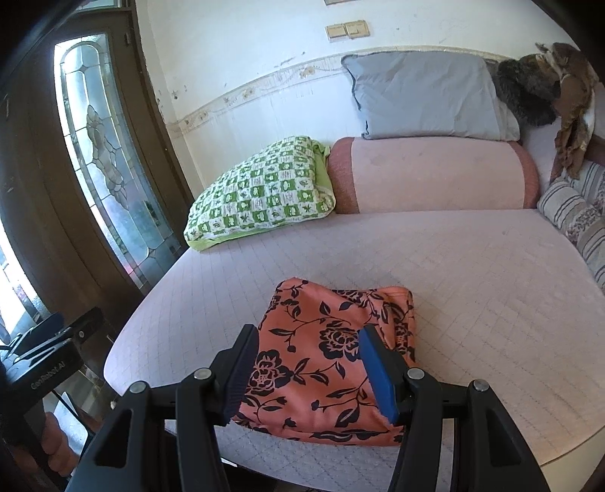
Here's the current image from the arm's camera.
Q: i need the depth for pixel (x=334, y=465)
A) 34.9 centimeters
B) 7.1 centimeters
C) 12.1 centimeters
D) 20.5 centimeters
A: D
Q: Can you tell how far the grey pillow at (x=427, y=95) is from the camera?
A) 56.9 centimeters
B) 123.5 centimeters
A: A
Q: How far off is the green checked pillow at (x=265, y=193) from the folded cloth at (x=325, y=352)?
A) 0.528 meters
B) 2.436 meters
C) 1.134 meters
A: A
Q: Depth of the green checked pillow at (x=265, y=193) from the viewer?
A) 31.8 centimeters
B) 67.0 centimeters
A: B
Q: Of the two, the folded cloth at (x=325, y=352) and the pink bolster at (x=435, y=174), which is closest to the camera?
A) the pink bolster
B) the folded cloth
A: B
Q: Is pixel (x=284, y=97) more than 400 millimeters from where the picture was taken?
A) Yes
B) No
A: A
